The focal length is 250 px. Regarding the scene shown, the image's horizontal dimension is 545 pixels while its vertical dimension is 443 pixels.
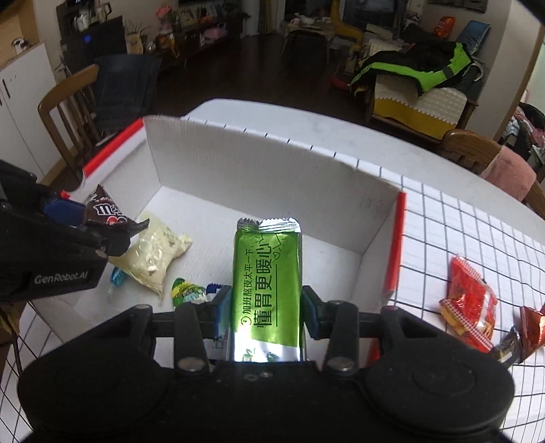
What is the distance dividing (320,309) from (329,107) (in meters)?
2.082

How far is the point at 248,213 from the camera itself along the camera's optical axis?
0.978 feet

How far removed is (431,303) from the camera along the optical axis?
0.242 m

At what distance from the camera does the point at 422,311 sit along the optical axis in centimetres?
23.7

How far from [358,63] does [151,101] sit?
6.712 ft

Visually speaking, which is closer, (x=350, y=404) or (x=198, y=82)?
(x=350, y=404)

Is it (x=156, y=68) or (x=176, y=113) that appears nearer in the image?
(x=156, y=68)

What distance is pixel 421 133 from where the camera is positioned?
4.982ft

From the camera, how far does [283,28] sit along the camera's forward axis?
242.7 cm

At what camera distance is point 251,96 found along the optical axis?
6.220 ft

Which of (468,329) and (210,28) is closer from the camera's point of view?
(468,329)

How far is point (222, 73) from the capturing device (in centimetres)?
221.5

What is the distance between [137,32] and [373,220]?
2831mm

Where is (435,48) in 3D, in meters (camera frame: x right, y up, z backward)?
(1.211, 1.328, -1.150)

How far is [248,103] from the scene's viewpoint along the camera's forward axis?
0.460 metres

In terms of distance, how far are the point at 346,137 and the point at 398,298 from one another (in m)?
0.288

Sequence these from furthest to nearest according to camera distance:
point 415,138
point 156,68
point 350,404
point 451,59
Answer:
point 415,138, point 451,59, point 156,68, point 350,404

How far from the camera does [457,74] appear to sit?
1.100m

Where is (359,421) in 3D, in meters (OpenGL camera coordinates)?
(0.019, -0.038, -0.038)

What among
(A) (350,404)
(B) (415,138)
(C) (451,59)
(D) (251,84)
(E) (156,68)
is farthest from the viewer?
(D) (251,84)

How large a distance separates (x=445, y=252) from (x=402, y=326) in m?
0.280

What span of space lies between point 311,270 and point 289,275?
0.126 metres

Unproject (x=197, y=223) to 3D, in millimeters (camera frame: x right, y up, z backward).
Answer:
(-81, 12, -291)
